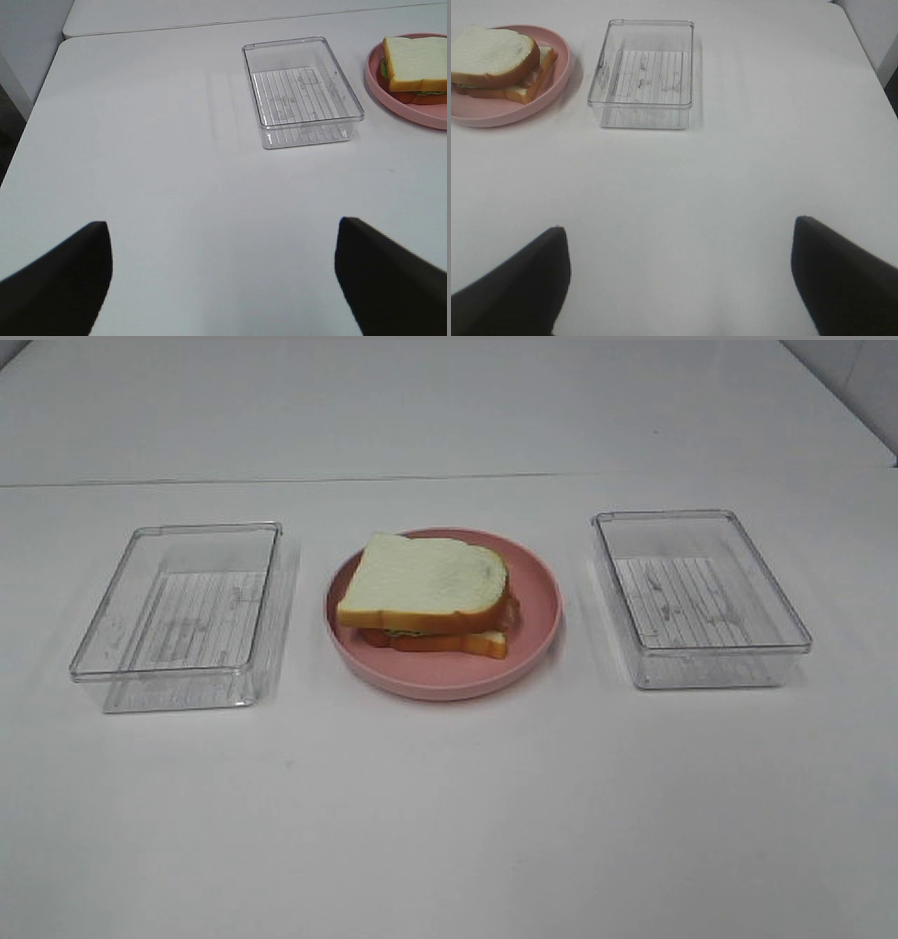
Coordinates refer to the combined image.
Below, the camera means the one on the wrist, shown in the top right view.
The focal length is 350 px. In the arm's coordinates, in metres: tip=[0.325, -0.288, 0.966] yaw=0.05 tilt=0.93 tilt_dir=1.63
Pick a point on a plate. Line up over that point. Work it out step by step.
Plate: pixel (517, 105)
Spot straight below the gripper: (671, 331)
Error right in the image ≈ -0.215 m
Error up in the image ≈ 0.290 m
Image right, in the arm's axes = (cos(yaw), sin(yaw)) = (cos(0.05), sin(0.05)) = (0.999, 0.050)
Image up, in the arm's axes = (-sin(yaw), cos(yaw)) = (-0.050, 0.999)
Move = error right × image right + error up × image up = -0.215 × (0.999, 0.050) + 0.290 × (-0.050, 0.999) = (-0.229, 0.279) m
New position = tip + move = (0.325, -0.288) + (-0.229, 0.279) = (0.096, -0.009) m
Distance to move = √((-0.229)² + 0.279²) = 0.361 m
Lined up before the move (within 0.02 m)? 0.361 ≥ 0.02, so no
